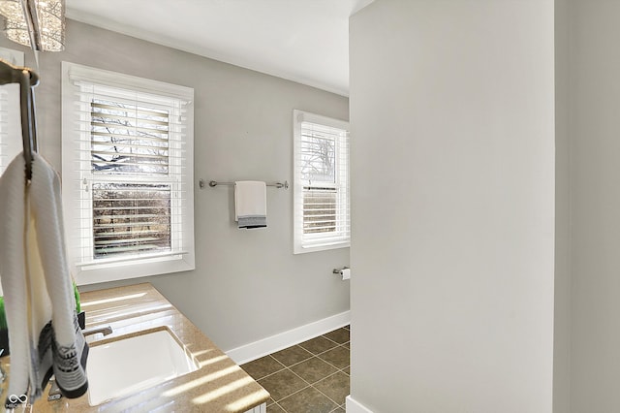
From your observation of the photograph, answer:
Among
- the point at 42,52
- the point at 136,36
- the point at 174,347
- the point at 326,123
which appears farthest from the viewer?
the point at 326,123

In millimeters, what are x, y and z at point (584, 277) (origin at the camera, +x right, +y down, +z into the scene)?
(1097, 284, 1305)

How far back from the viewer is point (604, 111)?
1.26m

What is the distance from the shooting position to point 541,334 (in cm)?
127

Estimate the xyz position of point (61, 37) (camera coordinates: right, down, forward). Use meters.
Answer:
(-1.13, -0.77, 1.49)

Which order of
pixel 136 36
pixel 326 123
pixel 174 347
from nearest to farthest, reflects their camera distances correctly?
pixel 174 347
pixel 136 36
pixel 326 123

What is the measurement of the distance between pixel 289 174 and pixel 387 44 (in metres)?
1.51

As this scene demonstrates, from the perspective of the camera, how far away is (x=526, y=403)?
1.31m

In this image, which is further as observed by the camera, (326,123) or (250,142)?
(326,123)

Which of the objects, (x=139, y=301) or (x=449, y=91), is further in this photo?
(x=139, y=301)

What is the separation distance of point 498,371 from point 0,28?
1.83 metres

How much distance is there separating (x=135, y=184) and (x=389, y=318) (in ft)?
6.11

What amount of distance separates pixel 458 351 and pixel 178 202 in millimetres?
1999

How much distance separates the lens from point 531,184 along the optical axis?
1282mm

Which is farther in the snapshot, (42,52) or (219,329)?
(219,329)

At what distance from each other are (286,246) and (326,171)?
0.92 m

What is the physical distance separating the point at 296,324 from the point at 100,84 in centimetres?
249

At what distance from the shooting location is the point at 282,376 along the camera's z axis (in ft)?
8.29

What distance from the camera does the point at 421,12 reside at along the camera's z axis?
1.63 metres

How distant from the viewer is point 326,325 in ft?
11.1

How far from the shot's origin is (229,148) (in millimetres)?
2639

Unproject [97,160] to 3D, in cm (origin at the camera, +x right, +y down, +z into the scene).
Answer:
(-135, -29, 207)

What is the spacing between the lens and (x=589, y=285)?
4.25ft
